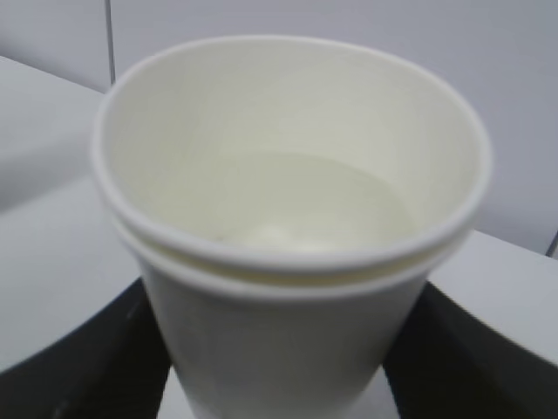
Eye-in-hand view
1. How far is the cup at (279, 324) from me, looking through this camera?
About 0.064 m
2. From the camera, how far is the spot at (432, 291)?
About 0.099 m
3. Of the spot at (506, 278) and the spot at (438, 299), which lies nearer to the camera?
The spot at (438, 299)
